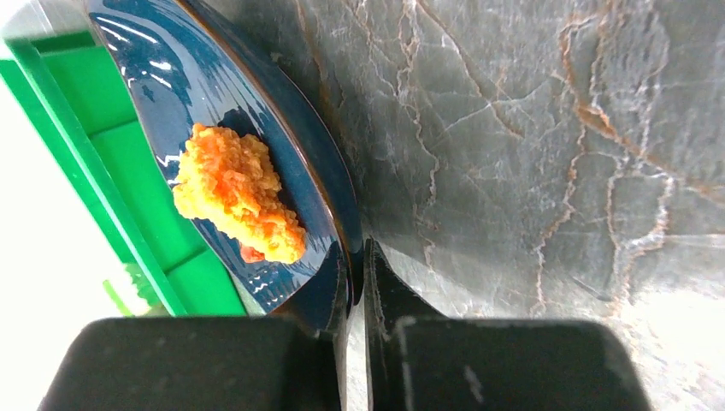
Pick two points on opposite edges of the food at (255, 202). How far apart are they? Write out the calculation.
Actual span ≈ 5.9 cm
Endpoints: (185, 152), (302, 236)
Apparent span = sqrt((302 - 185)^2 + (236 - 152)^2) = 144 px
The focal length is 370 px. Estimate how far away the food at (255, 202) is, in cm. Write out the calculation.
Depth = focal length * actual span / apparent span = 370 * 5.9 / 144 = 15.2 cm
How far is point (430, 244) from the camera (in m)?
0.136
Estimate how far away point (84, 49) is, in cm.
24.0
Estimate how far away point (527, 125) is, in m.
0.089
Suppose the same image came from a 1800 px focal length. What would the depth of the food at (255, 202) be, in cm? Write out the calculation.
Depth = focal length * actual span / apparent span = 1800 * 5.9 / 144 = 73.8 cm
